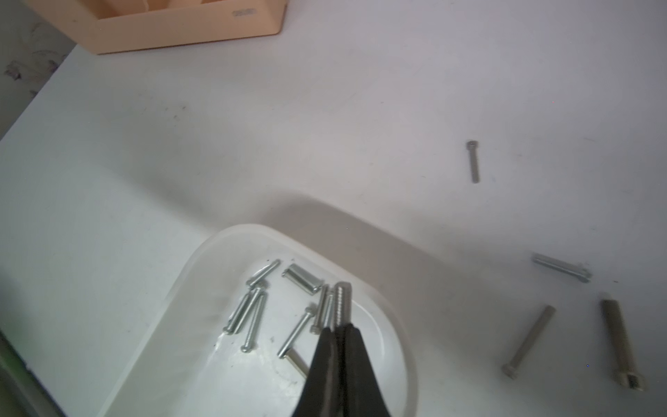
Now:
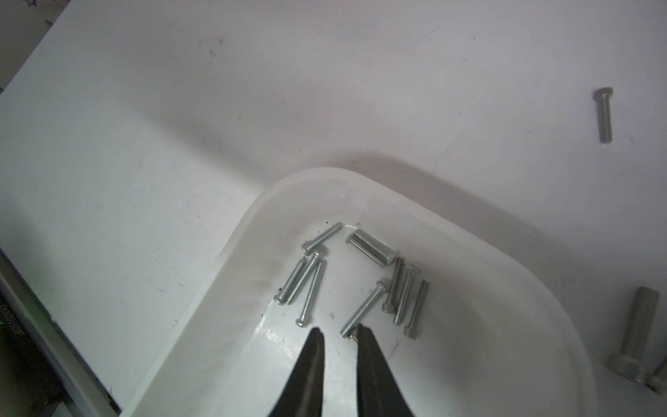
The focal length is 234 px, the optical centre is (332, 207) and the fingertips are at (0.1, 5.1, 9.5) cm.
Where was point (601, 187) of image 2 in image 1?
[473, 218]
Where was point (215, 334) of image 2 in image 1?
[168, 365]
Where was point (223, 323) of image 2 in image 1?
[175, 355]
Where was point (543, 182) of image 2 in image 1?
[432, 216]
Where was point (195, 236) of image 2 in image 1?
[159, 280]
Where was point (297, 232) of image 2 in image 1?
[242, 270]
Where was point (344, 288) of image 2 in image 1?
[281, 315]
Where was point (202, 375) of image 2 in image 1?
[160, 403]
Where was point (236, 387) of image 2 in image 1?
[192, 412]
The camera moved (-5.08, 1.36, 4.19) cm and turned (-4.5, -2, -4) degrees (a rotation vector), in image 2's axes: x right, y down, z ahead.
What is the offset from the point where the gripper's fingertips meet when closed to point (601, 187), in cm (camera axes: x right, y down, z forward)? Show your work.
In image 1: (473, 218)
Lens distortion: small
Corrected for the turn = (473, 218) rotated by (4.5, 2, 4) degrees = (484, 210)
Parallax in x = 484 - 601 = -117 px
Pixels from centre = 484 - 332 = 152 px
Depth = (focal length · move right - pixels from centre · move ahead) / parallax = (234 · (-5.08) - 152 · 4.19) / (-117) = (-1188.72 - 636.88) / (-117) = -1825.6 / (-117) = 15.6 cm
Right of the camera = (x - centre x) · depth / focal length = (601 - 332) · 15.6 / 234 = 17.9 cm
Down from the camera = (y - centre y) · depth / focal length = (187 - 207) · 15.6 / 234 = -1.3 cm
From the fingertips = (right, down, depth) - fingertips = (17.9, -1.3, 15.6) - (0.1, 5.1, 9.5) = (17.8, -6.4, 6.1) cm
Between the fingers? no
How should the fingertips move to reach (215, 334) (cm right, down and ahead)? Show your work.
In image 1: (168, 365)
Lens distortion: small
Corrected for the turn = (168, 365) rotated by (4.5, 2, 4) degrees = (178, 326)
Parallax in x = 178 - 215 = -37 px
Pixels from centre = 178 - 332 = -154 px
Depth = (focal length · move right - pixels from centre · move ahead) / parallax = (234 · (-5.08) - (-154) · 4.19) / (-37) = (-1188.72 - (-645.26)) / (-37) = -543.46 / (-37) = 14.7 cm
Right of the camera ≈ -7.4 cm
Down from the camera ≈ 7.4 cm
From the fingertips = (right, down, depth) - fingertips = (-7.4, 7.4, 14.7) - (0.1, 5.1, 9.5) = (-7.5, 2.3, 5.2) cm
Between the fingers? no
